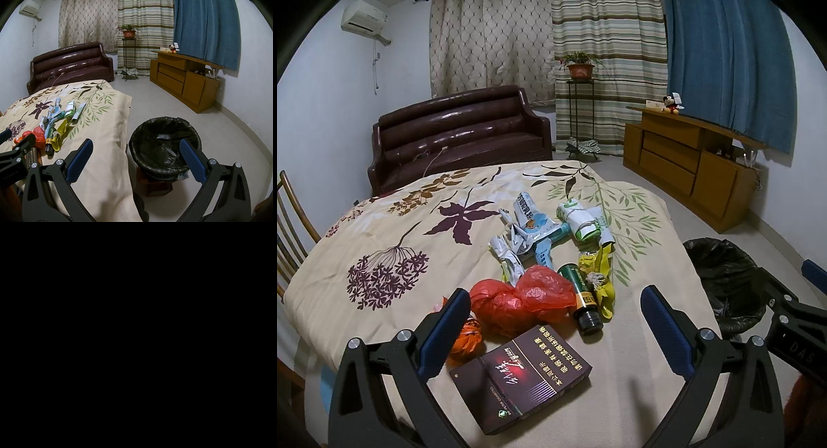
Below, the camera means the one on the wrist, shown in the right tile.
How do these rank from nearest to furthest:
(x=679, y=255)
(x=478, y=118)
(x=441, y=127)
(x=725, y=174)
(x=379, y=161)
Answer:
(x=679, y=255)
(x=725, y=174)
(x=379, y=161)
(x=441, y=127)
(x=478, y=118)

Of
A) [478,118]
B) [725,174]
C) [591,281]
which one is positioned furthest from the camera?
[478,118]

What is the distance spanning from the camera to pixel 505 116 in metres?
2.264

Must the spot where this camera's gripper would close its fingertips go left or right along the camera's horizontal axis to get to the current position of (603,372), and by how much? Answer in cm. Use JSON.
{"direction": "right", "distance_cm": 3.8}

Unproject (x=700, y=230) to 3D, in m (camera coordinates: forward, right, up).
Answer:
(1.220, 1.018, 0.009)

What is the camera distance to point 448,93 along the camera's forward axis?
1986 mm

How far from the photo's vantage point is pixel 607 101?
2112 mm

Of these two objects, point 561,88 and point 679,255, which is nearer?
point 679,255

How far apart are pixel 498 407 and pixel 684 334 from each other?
0.118 meters

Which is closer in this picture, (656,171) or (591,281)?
(591,281)

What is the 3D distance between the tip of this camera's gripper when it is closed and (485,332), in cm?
9.2

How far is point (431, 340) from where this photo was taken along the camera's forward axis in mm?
63

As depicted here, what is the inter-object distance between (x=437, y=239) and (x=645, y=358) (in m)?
0.303

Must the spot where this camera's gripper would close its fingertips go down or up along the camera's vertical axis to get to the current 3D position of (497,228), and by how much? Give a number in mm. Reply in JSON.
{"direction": "up", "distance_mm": 41}

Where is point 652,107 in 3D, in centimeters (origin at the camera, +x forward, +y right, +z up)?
(156.5, 90.2, 114.8)

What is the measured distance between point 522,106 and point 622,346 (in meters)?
2.677

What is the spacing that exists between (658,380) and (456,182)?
57.1 centimetres

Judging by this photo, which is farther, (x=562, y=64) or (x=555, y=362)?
(x=562, y=64)

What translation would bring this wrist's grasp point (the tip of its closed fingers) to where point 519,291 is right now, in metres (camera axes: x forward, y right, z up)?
(0.034, -0.028, -0.013)

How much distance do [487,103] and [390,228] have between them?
240.1 cm

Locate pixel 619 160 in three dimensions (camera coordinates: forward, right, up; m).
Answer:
(2.375, 0.780, 0.860)

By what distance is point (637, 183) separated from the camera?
1.835 metres

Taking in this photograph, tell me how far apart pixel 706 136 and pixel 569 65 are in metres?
1.551

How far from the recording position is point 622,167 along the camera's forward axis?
2152 mm

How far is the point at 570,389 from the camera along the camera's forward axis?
0.405 feet

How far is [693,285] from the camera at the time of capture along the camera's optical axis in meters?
0.195

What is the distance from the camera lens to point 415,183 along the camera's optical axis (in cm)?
55.3
